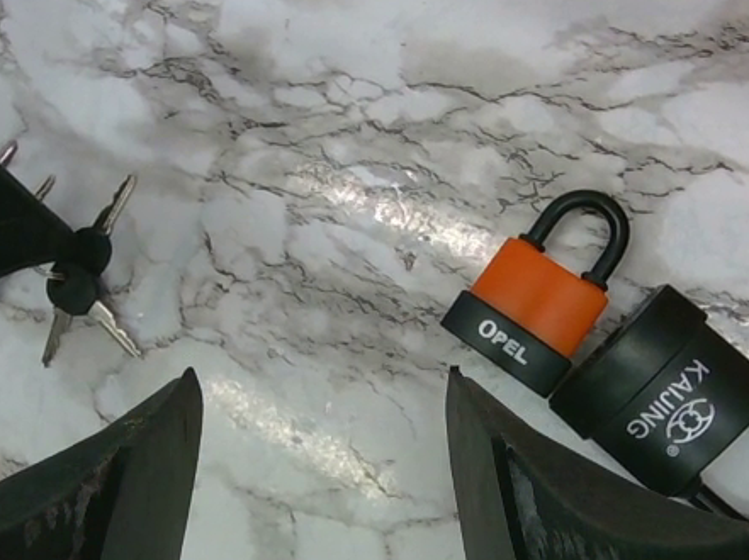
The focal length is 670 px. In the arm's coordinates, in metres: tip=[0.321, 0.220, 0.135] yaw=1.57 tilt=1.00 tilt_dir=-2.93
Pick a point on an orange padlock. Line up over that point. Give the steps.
Orange padlock: pixel (535, 301)
Where the gripper would land: (429, 381)
Error right in the picture ≈ 0.042 m
Error up in the picture ≈ 0.027 m
Picture right, in the arm's axes = (cos(yaw), sin(yaw)) = (cos(1.57), sin(1.57)) = (0.001, 1.000)
Picture up, in the arm's axes = (-sin(yaw), cos(yaw)) = (-1.000, 0.001)
Move = error right · picture right + error up · picture up = 0.042 · (0.001, 1.000) + 0.027 · (-1.000, 0.001) = (-0.027, 0.042) m
Goal = tip + move = (0.321, 0.220) + (-0.027, 0.042) = (0.294, 0.262) m
Length of the move = √((-0.027)² + 0.042²) = 0.050 m
Lined up already (within 0.02 m)? 0.050 ≥ 0.02, so no
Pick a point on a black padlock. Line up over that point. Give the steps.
Black padlock: pixel (687, 401)
Where the gripper would land: (429, 381)
Error right in the picture ≈ 0.088 m
Error up in the picture ≈ -0.007 m
Picture right, in the arm's axes = (cos(yaw), sin(yaw)) = (cos(1.57), sin(1.57)) = (0.001, 1.000)
Picture up, in the arm's axes = (-sin(yaw), cos(yaw)) = (-1.000, 0.001)
Move = error right · picture right + error up · picture up = 0.088 · (0.001, 1.000) + (-0.007) · (-1.000, 0.001) = (0.007, 0.088) m
Goal = tip + move = (0.321, 0.220) + (0.007, 0.088) = (0.328, 0.308) m
Length of the move = √(0.007² + 0.088²) = 0.088 m
Lined up already (within 0.02 m)? 0.088 ≥ 0.02, so no
